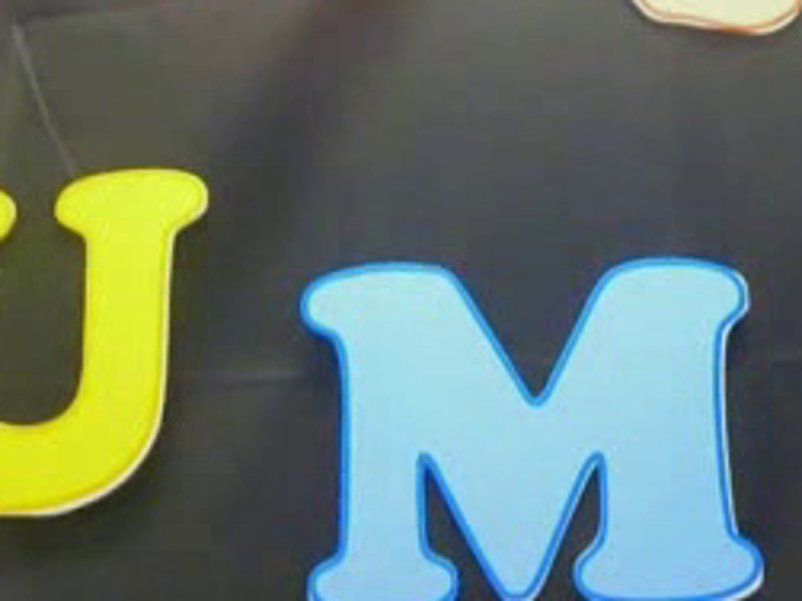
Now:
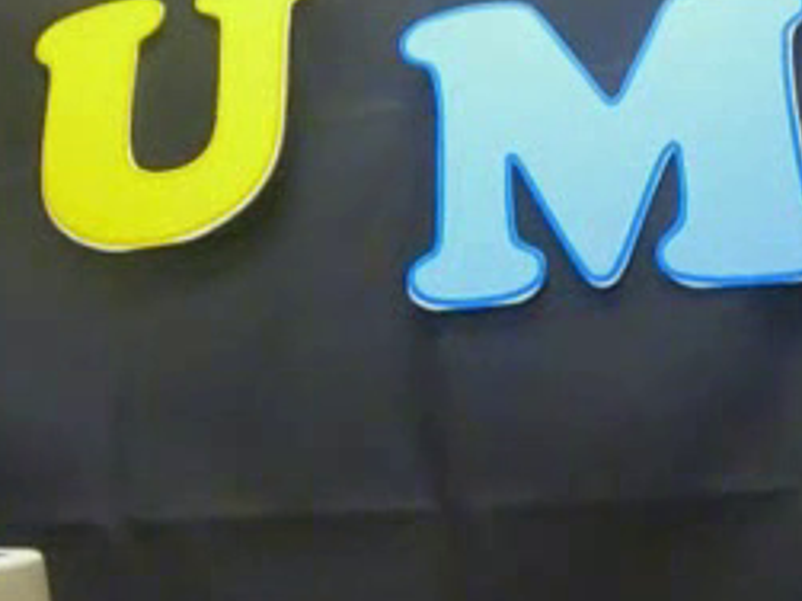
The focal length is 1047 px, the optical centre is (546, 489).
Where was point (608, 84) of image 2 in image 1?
[532, 380]
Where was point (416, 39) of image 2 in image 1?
[320, 300]
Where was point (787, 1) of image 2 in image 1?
[724, 296]
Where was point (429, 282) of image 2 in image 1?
[332, 591]
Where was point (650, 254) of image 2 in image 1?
[568, 573]
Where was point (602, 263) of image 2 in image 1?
[518, 581]
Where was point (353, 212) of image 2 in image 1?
[241, 496]
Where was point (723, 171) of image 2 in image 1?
[646, 486]
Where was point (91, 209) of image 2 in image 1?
out of view
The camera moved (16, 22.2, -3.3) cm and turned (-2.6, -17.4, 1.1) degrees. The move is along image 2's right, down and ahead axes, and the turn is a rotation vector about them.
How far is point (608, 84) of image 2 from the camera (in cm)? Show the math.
Same point in image 1: (532, 380)
Lens distortion: too large to triangulate
Estimated depth ~ 73.2 cm
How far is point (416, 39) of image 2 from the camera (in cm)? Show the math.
Same point in image 1: (320, 300)
Lens distortion: too large to triangulate
Estimated depth ~ 75.9 cm
